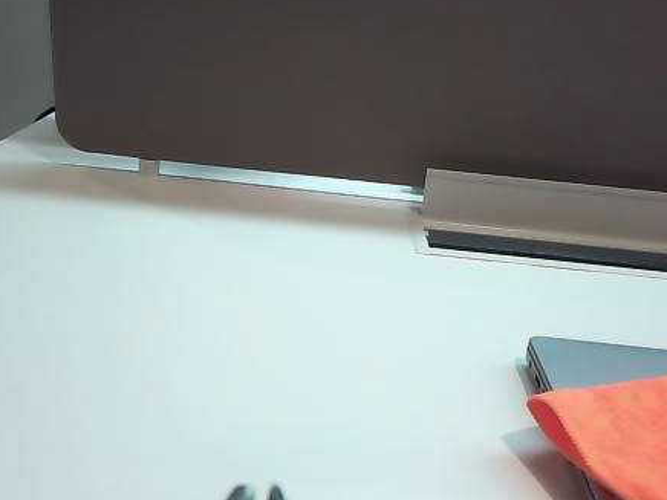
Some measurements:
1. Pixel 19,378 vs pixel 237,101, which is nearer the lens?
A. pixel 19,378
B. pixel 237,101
A
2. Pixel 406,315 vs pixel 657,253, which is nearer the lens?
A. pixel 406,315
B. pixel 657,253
A
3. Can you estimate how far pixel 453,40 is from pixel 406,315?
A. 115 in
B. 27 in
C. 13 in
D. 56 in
C
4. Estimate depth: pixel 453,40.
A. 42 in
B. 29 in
B
